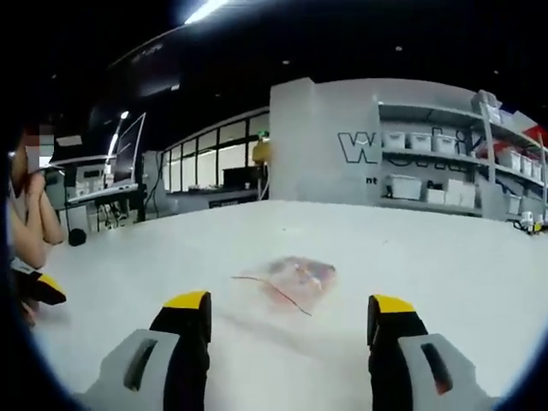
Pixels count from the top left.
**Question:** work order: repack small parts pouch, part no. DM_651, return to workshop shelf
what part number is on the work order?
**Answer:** the part number is DM_651.

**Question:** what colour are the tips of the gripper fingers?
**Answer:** yellow

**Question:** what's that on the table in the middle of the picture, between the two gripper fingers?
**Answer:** a small clear plastic bag

**Question:** Estimate how far from the lens the point at (173,265) is.
**Answer:** It's 23.4 cm away.

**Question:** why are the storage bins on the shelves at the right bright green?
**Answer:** they aren't green, the bins on those shelves are white.

